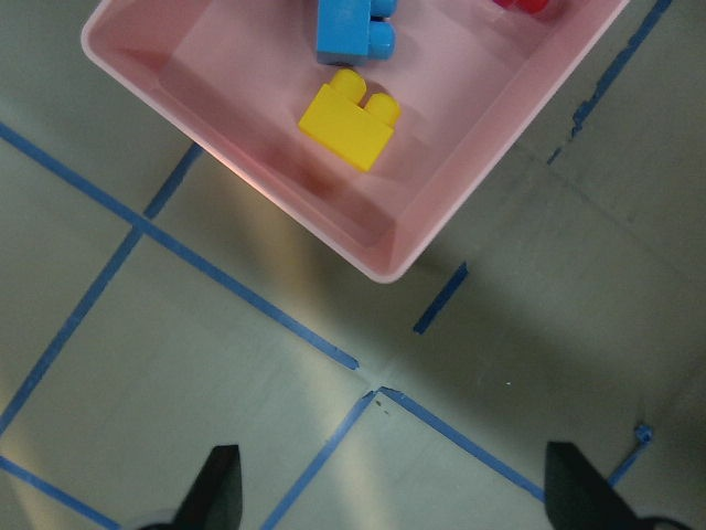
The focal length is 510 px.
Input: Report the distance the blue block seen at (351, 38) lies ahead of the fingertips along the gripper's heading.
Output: I'd say 9.1 inches.
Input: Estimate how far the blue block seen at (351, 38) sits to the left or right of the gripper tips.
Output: 0.6 inches left to line up with the blue block seen at (351, 38).
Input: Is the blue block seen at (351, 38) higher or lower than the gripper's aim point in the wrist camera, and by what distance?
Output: Estimate: 7.9 inches up.
